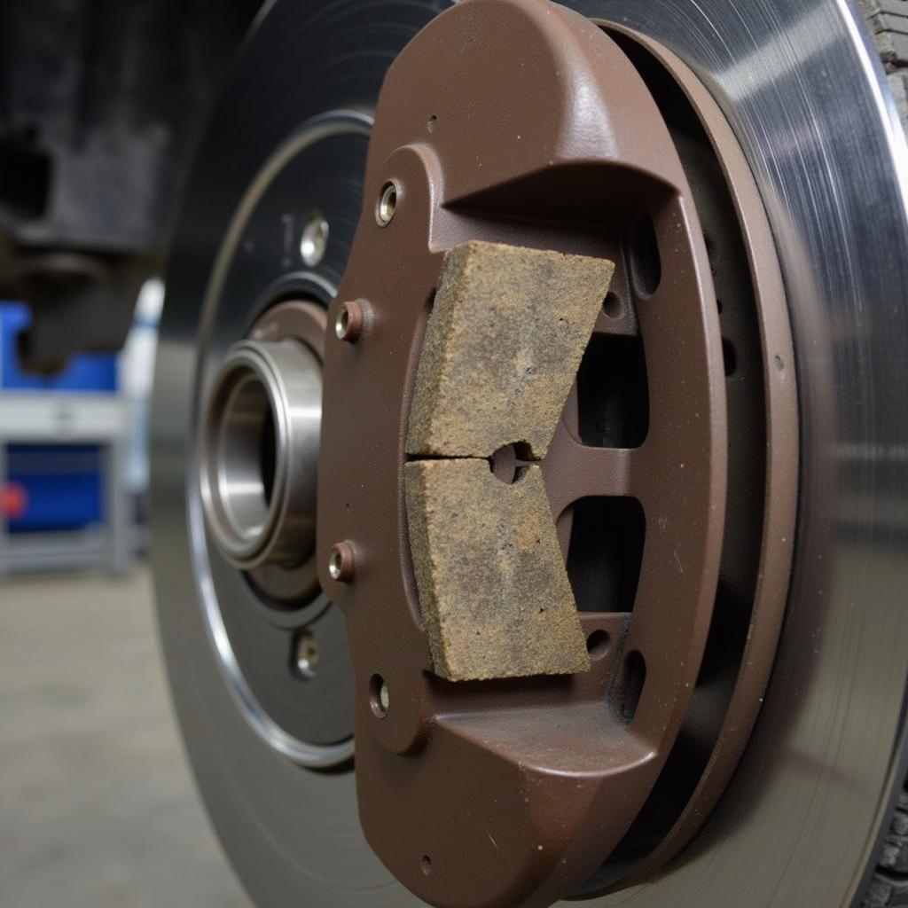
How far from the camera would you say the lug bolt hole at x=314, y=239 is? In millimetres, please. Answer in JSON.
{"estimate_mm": 521}
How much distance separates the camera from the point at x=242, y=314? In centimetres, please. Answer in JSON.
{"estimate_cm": 57.5}
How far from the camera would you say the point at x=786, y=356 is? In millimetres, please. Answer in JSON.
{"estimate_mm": 381}
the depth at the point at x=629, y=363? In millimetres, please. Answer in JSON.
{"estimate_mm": 413}
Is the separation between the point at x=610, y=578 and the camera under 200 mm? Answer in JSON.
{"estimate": false}
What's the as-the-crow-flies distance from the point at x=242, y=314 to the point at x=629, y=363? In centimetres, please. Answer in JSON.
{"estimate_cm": 20.2}
